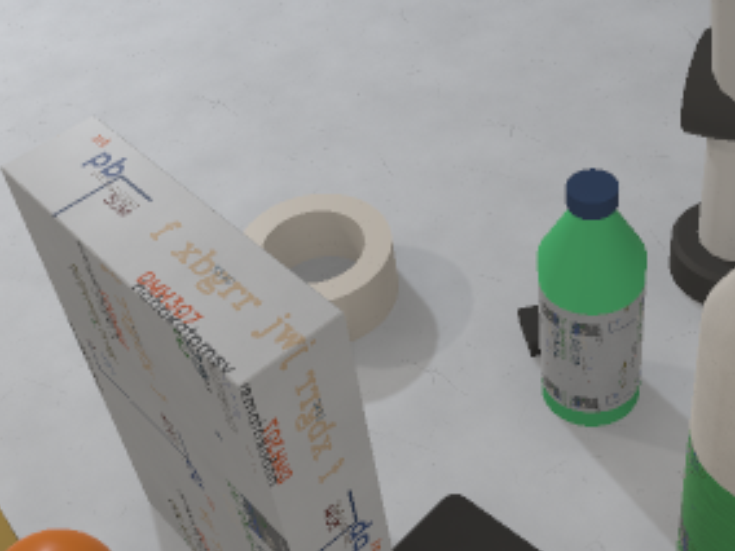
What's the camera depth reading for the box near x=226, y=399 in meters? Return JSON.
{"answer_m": 0.476}

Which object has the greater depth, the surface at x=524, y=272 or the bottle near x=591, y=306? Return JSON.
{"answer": "surface at x=524, y=272"}

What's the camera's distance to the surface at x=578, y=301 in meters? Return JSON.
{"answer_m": 0.686}

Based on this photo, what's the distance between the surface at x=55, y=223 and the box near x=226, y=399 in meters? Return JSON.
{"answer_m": 0.131}

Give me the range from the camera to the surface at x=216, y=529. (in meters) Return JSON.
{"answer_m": 0.643}

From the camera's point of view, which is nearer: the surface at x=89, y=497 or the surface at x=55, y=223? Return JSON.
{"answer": "surface at x=55, y=223"}

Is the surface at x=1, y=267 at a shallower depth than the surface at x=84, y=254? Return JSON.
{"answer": false}

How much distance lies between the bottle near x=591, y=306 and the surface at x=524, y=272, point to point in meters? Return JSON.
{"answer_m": 0.189}

